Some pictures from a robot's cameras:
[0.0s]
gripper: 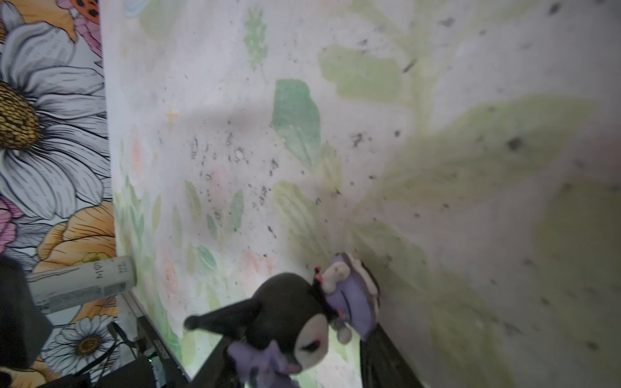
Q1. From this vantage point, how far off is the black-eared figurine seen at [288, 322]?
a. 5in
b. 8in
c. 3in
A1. c

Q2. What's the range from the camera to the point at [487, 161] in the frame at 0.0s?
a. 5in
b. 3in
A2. b

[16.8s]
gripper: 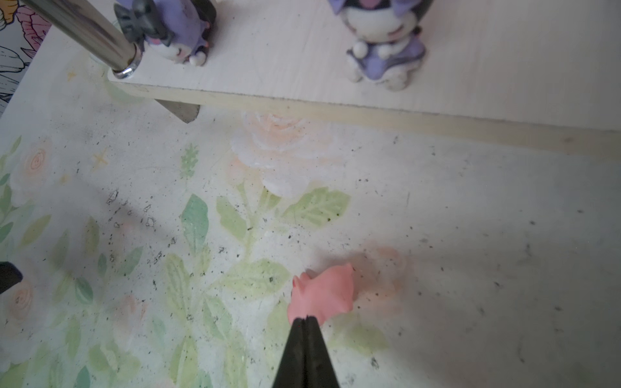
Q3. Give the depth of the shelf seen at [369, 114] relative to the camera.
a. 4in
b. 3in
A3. a

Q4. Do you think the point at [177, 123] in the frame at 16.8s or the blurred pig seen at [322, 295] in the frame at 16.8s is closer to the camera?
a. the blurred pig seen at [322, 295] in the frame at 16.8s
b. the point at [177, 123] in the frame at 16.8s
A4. a

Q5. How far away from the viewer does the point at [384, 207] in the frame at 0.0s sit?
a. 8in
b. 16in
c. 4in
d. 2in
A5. c

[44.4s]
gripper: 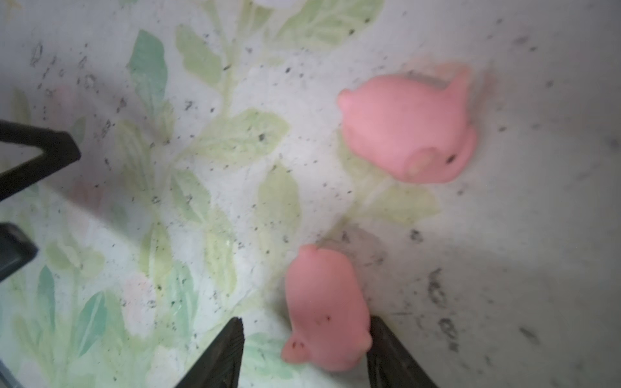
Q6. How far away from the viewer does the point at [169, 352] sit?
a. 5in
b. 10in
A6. a

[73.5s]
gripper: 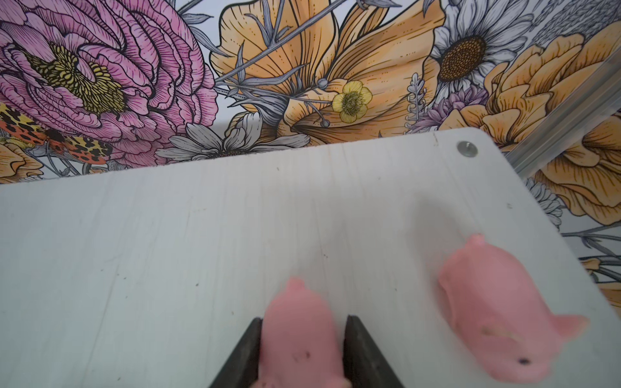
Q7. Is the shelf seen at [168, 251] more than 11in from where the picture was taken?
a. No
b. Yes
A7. a

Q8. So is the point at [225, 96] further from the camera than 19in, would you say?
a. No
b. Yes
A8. a

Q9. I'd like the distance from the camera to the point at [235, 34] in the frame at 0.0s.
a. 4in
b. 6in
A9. b

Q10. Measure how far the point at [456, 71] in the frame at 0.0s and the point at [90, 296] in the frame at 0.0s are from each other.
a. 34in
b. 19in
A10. b

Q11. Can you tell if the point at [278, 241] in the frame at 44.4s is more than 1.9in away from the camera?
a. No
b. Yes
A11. b

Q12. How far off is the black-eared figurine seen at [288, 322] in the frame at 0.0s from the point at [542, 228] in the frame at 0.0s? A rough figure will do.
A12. 3in.

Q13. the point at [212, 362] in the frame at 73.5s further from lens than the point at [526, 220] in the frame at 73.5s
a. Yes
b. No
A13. b

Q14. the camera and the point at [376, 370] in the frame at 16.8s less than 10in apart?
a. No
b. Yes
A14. b

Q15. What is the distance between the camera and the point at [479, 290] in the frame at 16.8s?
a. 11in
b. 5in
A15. b

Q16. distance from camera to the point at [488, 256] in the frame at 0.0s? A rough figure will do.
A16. 3in.

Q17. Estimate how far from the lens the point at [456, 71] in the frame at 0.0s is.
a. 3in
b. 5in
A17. a

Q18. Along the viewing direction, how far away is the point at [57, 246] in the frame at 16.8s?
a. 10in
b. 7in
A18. a

